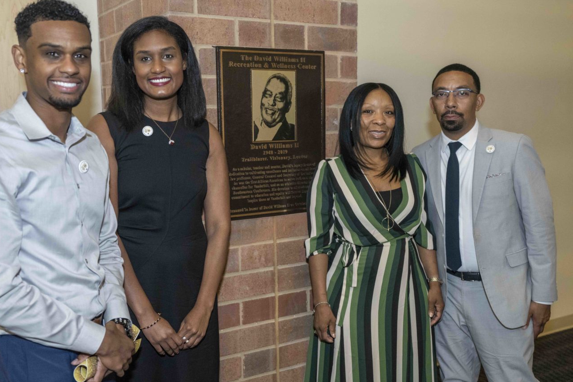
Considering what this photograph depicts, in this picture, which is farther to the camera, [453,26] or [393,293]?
[453,26]

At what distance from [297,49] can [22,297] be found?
71.6 inches

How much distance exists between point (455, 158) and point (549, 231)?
0.52 meters

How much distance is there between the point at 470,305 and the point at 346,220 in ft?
2.34

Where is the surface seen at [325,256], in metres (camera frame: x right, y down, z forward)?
(0.18, 0.30, 2.55)

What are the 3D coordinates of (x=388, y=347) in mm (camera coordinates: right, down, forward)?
(465, 712, 2489)

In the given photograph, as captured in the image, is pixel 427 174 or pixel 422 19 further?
pixel 422 19

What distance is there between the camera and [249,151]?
2.66 meters

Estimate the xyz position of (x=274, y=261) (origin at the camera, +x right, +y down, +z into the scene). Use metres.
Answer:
(-0.06, 0.36, 2.77)

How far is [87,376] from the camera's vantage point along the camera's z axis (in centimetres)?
159

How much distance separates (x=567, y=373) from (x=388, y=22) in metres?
2.63

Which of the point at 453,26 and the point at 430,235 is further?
the point at 453,26

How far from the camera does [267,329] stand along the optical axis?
278 centimetres

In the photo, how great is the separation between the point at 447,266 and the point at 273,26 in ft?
4.73

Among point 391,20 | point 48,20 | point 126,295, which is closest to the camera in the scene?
point 48,20

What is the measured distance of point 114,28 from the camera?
2810 mm

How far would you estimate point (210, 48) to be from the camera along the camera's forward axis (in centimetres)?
249

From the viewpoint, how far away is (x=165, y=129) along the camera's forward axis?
2169mm

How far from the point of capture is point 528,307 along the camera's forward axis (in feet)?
8.35

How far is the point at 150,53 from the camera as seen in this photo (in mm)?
2064

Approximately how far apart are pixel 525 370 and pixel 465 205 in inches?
31.5

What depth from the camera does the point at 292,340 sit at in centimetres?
288

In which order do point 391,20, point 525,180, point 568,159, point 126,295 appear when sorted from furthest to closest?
point 568,159 → point 391,20 → point 525,180 → point 126,295
